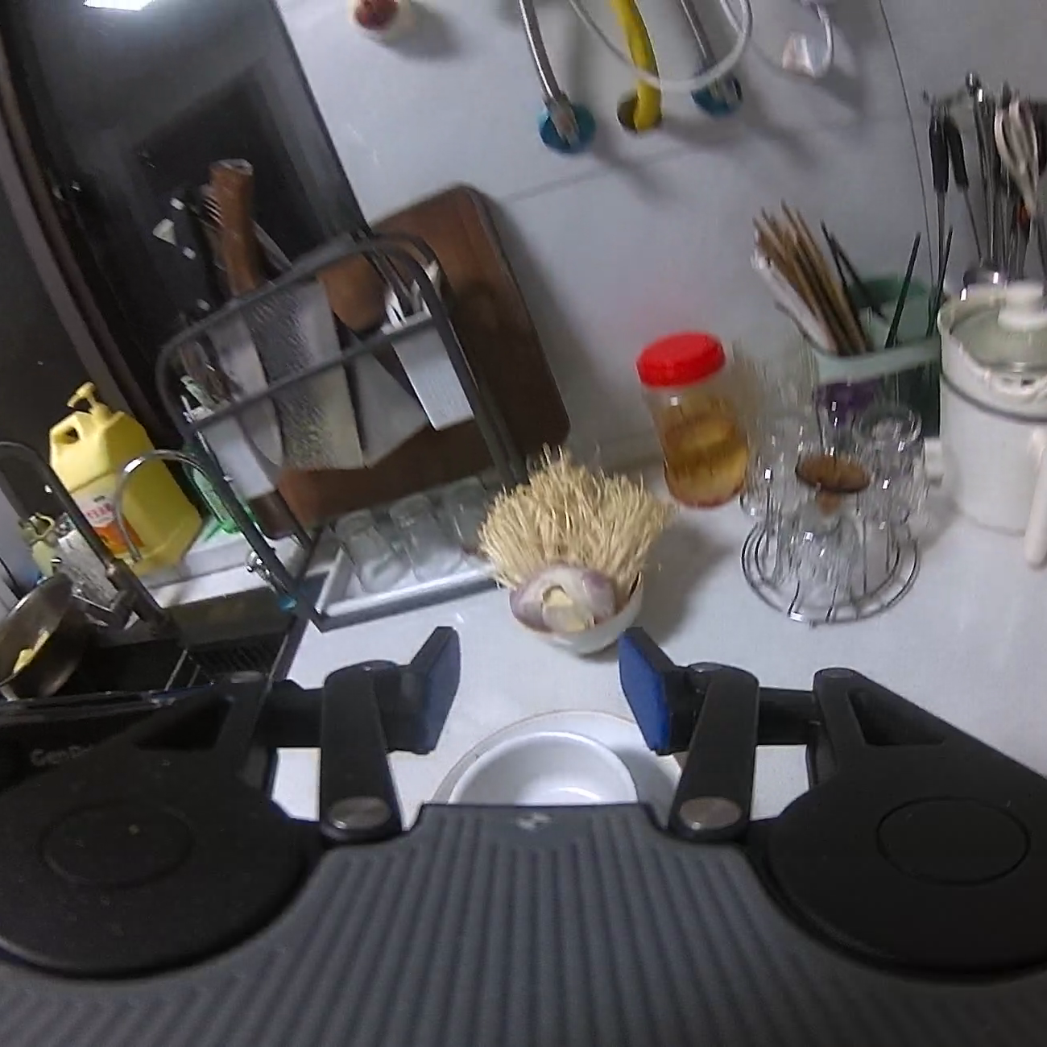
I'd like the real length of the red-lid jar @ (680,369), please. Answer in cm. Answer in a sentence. Tip to tip, the red-lid jar @ (680,369) measures about 18.8 cm.
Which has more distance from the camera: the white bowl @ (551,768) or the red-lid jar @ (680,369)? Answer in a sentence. As for the red-lid jar @ (680,369) and the white bowl @ (551,768), the farther away is the red-lid jar.
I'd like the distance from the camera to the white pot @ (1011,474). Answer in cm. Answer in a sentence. From the viewpoint of this photo, the white pot @ (1011,474) is 40.1 cm away.
